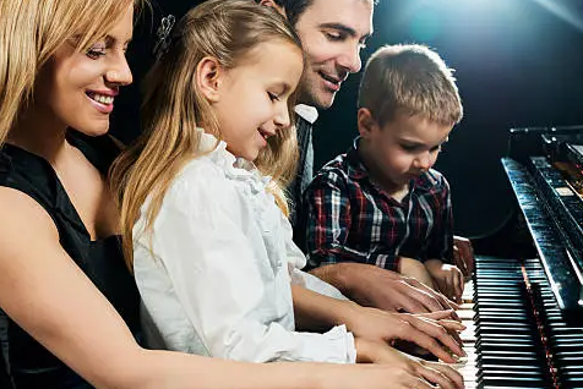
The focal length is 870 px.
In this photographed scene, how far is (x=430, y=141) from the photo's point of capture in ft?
8.71

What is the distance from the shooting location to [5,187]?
151cm

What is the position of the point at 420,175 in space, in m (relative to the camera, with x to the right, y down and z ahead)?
(0.42, -0.06, 2.78)

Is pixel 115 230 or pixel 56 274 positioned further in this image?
pixel 115 230

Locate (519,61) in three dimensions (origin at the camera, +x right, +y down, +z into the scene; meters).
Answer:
(0.92, -0.54, 3.48)

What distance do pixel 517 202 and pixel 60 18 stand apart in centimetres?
126

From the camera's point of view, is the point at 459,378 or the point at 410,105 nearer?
the point at 459,378

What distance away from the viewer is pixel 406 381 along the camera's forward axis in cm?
141

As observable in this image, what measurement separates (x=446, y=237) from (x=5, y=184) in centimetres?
150

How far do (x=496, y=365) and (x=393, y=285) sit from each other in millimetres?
467

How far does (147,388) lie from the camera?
1436 mm

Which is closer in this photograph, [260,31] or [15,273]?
[15,273]

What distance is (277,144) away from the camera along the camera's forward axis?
209 centimetres

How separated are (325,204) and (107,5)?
1.12m

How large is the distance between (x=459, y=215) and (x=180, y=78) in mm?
2039

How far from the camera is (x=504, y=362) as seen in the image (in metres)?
1.68

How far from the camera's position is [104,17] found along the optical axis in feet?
5.36

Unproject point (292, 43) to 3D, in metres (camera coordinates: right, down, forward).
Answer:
(0.00, -0.33, 1.87)

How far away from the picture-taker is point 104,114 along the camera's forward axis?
1.66 meters

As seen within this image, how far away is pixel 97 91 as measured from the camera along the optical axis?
1.66m

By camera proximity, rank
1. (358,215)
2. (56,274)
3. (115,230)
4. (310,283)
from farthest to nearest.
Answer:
(358,215) > (310,283) > (115,230) > (56,274)

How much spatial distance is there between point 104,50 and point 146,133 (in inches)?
8.8

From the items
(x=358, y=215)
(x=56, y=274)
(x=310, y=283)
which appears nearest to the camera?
(x=56, y=274)
